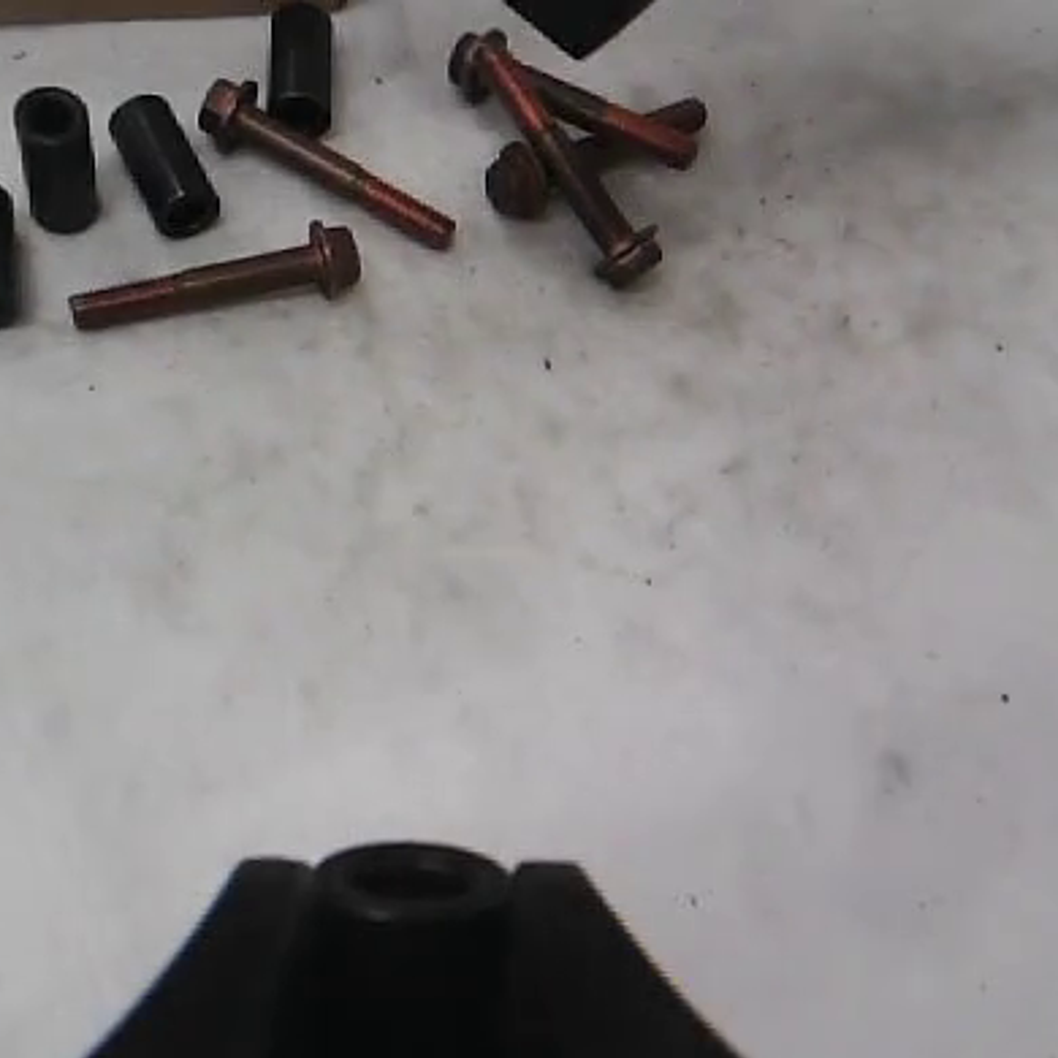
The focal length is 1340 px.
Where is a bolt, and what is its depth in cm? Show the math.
Location: (231, 115)
Endpoints: (207, 95), (428, 246)
Size in pixels = √((428 − 207)² + (246 − 95)²) = 268 px
Physical size ≈ 6.9 cm
Distance from the camera = focal length × physical size ÷ size in pixels = 1340 × 6.9 ÷ 268 = 34.5 cm
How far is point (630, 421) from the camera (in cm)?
34.8
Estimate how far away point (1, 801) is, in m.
0.287
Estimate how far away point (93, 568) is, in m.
0.311
